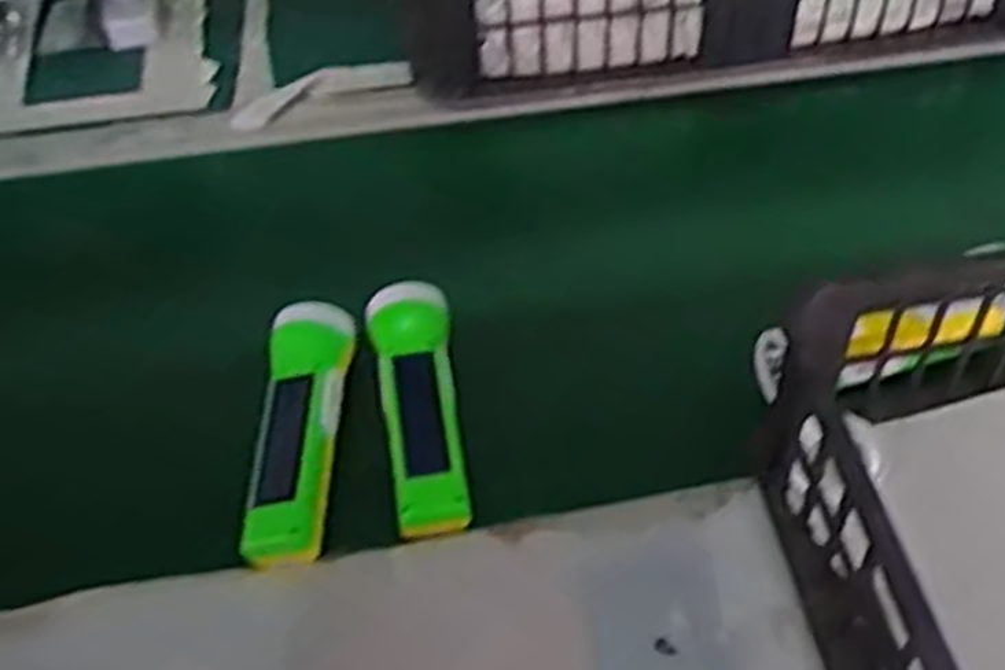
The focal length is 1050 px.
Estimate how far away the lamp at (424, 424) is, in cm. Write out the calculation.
Endpoints: (401, 281), (443, 533)
Actual size ≈ 16.0 cm
Size in pixels = √((443 − 401)² + (533 − 281)²) = 255 px
Distance from the camera = focal length × actual size / size in pixels = 1050 × 16.0 / 255 = 65.9 cm
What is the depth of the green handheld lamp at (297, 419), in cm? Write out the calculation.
Endpoints: (318, 301), (279, 564)
Actual size ≈ 15.9 cm
Size in pixels = √((318 − 279)² + (564 − 301)²) = 266 px
Distance from the camera = focal length × actual size / size in pixels = 1050 × 15.9 / 266 = 62.8 cm
